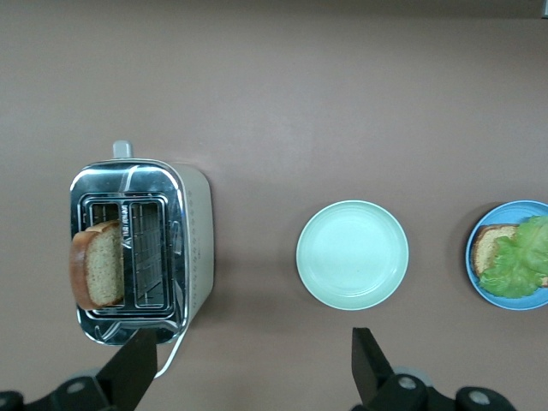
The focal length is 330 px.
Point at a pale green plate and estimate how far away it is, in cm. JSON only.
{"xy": [353, 248], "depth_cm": 60.0}
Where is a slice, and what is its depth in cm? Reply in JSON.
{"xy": [96, 250], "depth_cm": 40.0}
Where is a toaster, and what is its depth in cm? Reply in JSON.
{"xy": [158, 200], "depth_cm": 42.0}
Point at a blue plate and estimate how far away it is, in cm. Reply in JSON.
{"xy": [516, 211], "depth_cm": 58.8}
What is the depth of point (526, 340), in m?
0.614
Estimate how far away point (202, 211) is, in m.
0.519
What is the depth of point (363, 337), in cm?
13.6
